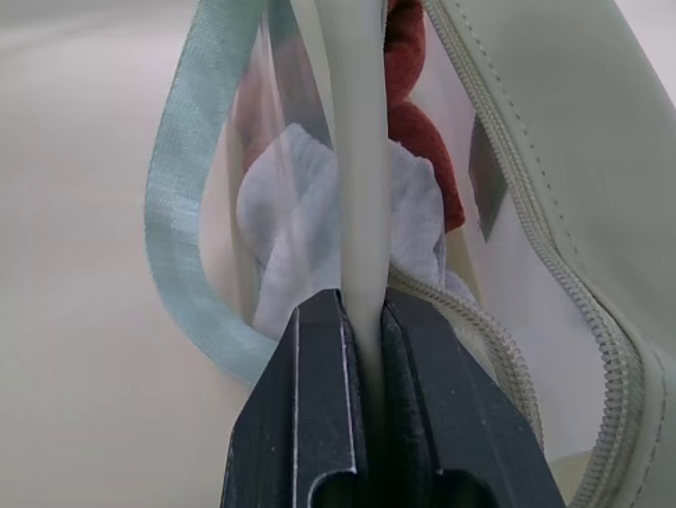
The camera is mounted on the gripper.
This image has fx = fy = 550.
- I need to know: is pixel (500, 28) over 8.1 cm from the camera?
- yep
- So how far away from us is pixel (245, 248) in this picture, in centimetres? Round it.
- about 21 cm
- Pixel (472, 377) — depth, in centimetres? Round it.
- about 7 cm
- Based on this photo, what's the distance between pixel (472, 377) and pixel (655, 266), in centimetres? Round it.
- about 6 cm
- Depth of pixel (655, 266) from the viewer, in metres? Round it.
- about 0.10 m
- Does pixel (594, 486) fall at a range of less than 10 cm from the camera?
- yep
